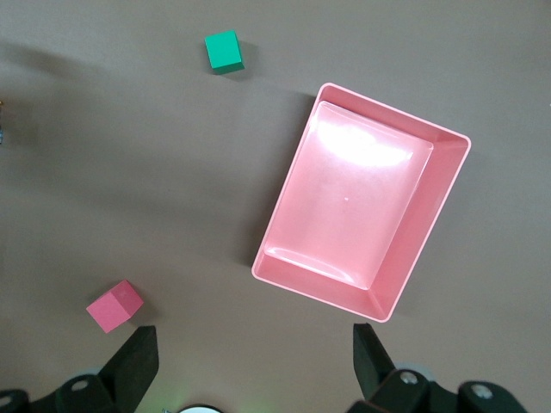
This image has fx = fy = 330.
Depth of pixel column 114, row 392 from the viewer (m)?

0.111

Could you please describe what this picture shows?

Seen from above, an empty pink rectangular bin sits on a plain grey surface with a green block and a pink block nearby, and black gripper parts reach in from the bottom edge.

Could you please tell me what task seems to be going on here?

Possibly putting blocks into a bin

I need to know: is pixel column 304, row 390 nearer the camera than pixel column 97, row 54 is? (Y/N)

N.

